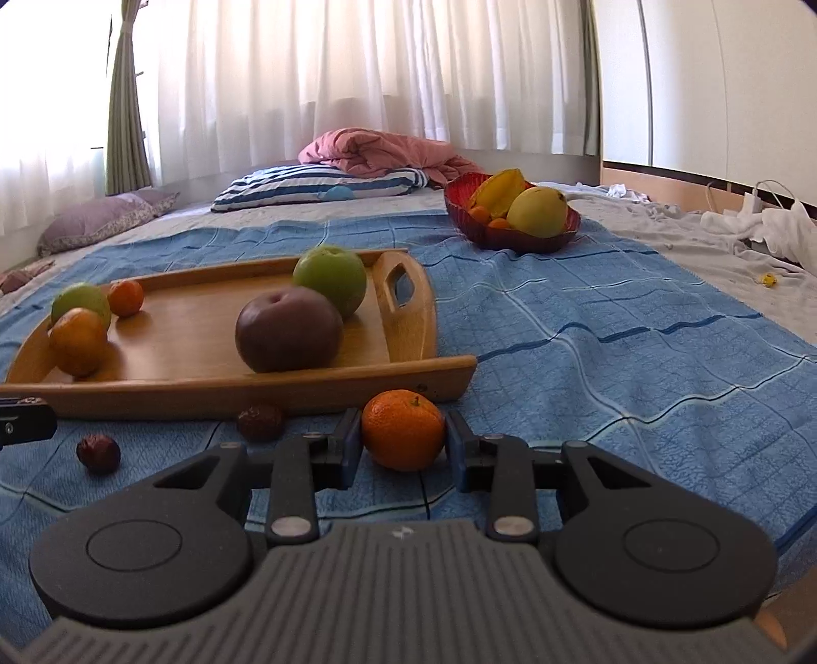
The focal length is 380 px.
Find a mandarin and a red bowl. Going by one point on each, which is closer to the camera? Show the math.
Mandarin: at (404, 429), depth ≈ 12.9 cm
Red bowl: at (511, 238), depth ≈ 49.7 cm
Comparison: 12.9 < 49.7
Closer: mandarin
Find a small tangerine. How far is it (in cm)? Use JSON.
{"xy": [126, 298], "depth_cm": 31.0}
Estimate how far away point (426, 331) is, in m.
0.225
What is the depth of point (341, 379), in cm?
19.2
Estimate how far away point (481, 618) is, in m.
0.037
